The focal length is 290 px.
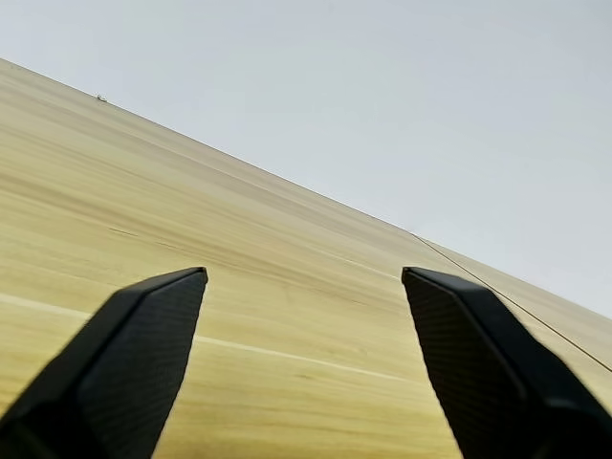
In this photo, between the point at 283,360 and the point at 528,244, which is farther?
the point at 528,244

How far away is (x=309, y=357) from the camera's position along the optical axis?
18.5cm

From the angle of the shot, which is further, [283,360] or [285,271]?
[285,271]

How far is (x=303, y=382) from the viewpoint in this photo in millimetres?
166

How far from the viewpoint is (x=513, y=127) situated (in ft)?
2.115

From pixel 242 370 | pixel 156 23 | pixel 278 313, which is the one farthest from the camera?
pixel 156 23

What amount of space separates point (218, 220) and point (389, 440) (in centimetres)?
25.2

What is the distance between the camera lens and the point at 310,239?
38.8 cm

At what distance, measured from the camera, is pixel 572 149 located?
0.669m

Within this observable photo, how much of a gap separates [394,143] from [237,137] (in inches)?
13.60

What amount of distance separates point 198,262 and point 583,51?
2.827ft

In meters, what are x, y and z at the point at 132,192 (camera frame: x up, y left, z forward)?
(0.055, 0.173, 0.290)

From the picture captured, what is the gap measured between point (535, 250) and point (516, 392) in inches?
36.21

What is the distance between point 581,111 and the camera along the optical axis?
2.082 feet

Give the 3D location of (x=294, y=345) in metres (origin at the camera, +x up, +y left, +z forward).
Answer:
(-0.064, 0.008, 0.189)

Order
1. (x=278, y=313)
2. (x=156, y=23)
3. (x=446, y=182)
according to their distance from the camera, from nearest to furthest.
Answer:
(x=278, y=313) → (x=156, y=23) → (x=446, y=182)

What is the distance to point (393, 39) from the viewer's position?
1.843 ft

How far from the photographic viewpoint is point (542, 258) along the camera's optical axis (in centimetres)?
78.1

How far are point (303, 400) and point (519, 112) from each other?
76.5cm

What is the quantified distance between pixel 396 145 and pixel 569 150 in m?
0.411

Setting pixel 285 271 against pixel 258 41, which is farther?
pixel 258 41

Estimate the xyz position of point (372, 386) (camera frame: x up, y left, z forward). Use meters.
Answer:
(-0.089, -0.042, 0.185)

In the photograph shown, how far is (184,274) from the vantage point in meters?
0.090
